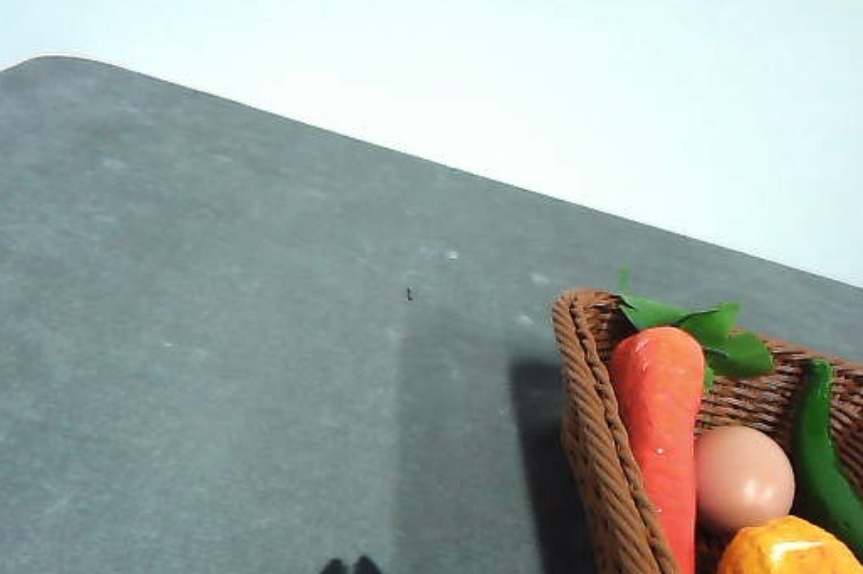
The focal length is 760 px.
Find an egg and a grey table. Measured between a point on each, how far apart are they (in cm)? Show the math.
Egg: at (744, 479), depth ≈ 31.6 cm
Grey table: at (106, 412), depth ≈ 32.1 cm
Gap across the image ≈ 26.7 cm
Depth gap = 32.1 - 31.6 = 0.5 cm
Distance = √(gap across the image² + depth gap²) = √(26.7² + 0.5²) = 26.7 cm
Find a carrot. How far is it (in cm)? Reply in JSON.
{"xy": [664, 418], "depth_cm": 32.4}
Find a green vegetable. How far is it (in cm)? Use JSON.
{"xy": [825, 460], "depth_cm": 36.3}
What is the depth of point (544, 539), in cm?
32.6
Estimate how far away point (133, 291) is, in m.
0.402
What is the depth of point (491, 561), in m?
0.308
